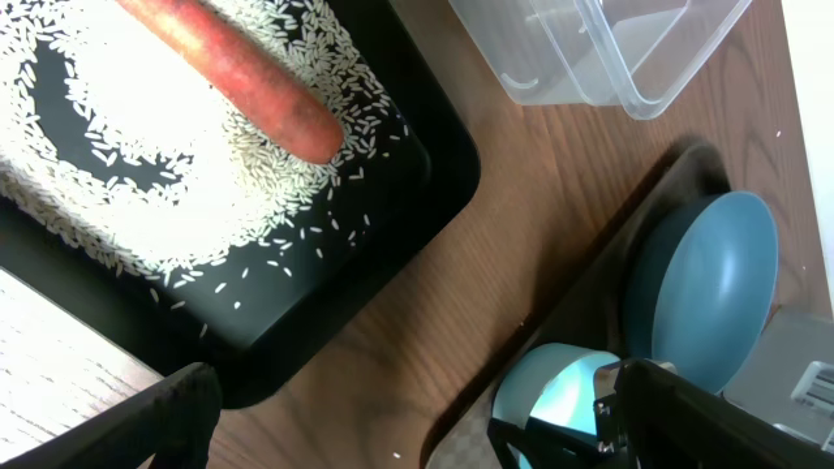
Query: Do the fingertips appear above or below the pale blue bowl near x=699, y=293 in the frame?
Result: Below
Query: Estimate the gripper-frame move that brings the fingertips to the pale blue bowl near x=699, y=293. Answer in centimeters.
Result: 28.9 cm right, then 17.3 cm down, then 29.4 cm forward
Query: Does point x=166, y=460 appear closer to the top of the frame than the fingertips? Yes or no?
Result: No
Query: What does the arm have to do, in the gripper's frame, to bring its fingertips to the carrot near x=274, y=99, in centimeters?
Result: 6.5 cm left, then 4.4 cm up, then 12.6 cm forward
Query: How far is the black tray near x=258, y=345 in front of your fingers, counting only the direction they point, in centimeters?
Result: Around 11.1 cm
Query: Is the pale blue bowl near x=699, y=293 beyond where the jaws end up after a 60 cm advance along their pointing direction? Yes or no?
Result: No
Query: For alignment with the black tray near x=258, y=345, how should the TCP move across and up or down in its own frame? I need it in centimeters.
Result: 8.8 cm left, then 8.4 cm down
